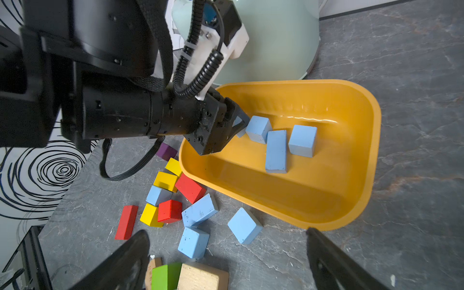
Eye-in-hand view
More than 60 millimetres wide: is that true of the oblong brick at pixel (276, 151)? Write 1 for yes and 0 for no.
Answer: 0
Which object has the greater depth, the oblong brick at pixel (276, 151) or the yellow tray at pixel (364, 125)? Use a full sentence.
Answer: Between the yellow tray at pixel (364, 125) and the oblong brick at pixel (276, 151), the one that lies farther from the camera is the oblong brick.
Let me know the depth of the loose blue cube at pixel (244, 226). Use a full sentence.
Answer: Relative to the camera, the loose blue cube at pixel (244, 226) sits at a depth of 206 millimetres.
What's the as-the-crow-flies distance from the loose blue cube at pixel (244, 226) to the yellow tray at pixel (364, 125)? Use a full sentence.
Answer: In the real scene, the loose blue cube at pixel (244, 226) and the yellow tray at pixel (364, 125) are separated by 177 millimetres, point to point.
